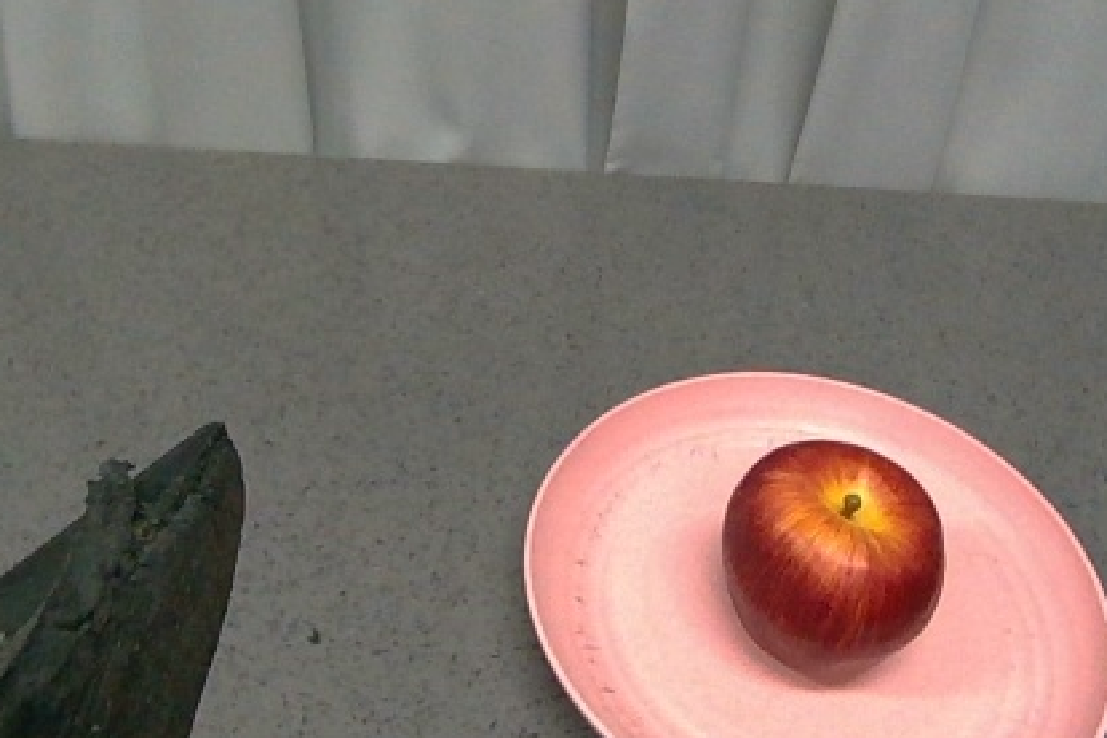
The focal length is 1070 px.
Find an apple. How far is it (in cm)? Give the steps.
Pixel: (832, 533)
Opposite edges: (832, 442), (832, 680)
Size in pixels = 680 - 442 = 238 px
Real size ≈ 8.4 cm
Depth = focal length × real size / size in pixels = 1070 × 8.4 / 238 = 37.8 cm
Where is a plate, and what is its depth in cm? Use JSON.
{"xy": [963, 736], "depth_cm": 38.3}
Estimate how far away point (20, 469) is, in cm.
47.4
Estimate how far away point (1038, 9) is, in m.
0.659
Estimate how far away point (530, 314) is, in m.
0.588
